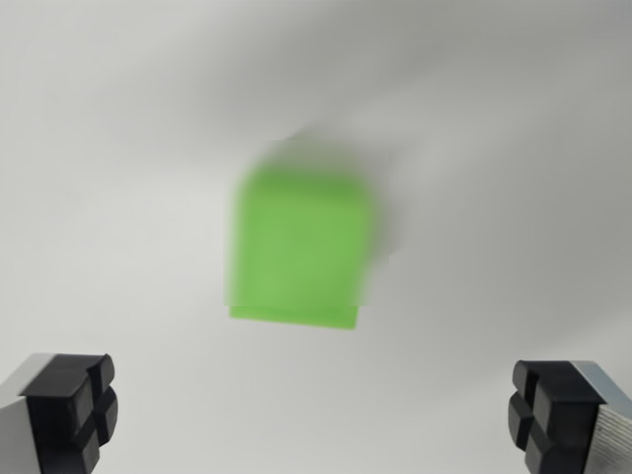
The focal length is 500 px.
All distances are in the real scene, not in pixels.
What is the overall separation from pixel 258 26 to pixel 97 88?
8.1 centimetres

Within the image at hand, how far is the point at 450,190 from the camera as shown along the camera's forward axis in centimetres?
24.8

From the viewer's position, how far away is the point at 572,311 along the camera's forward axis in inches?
10.48

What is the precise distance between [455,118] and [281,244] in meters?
0.10

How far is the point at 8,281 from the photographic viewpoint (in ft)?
0.87

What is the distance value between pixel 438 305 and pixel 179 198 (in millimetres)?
146

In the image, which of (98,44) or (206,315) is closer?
(98,44)

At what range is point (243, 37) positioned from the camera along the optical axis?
22.9 cm

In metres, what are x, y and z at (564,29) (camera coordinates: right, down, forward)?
(0.108, -0.094, 0.226)

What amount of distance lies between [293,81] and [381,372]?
162 millimetres

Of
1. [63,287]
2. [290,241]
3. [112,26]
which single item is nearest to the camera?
[290,241]

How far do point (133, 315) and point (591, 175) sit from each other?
245mm

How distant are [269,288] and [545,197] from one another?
0.14 metres

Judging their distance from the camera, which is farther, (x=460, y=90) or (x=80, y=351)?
(x=80, y=351)

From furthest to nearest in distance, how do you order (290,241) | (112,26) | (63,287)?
(63,287) > (112,26) > (290,241)

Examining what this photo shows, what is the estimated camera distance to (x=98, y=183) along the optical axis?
0.25 metres

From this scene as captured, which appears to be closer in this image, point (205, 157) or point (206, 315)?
point (205, 157)

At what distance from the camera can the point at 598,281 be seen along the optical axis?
261 mm

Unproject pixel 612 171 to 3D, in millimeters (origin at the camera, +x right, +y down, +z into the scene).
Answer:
(140, -33, 244)

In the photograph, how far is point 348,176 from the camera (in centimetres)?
24.7

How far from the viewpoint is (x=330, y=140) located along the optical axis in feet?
0.79

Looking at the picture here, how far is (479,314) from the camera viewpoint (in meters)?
0.27

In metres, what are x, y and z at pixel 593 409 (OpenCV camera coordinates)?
(0.051, 0.033, 0.096)
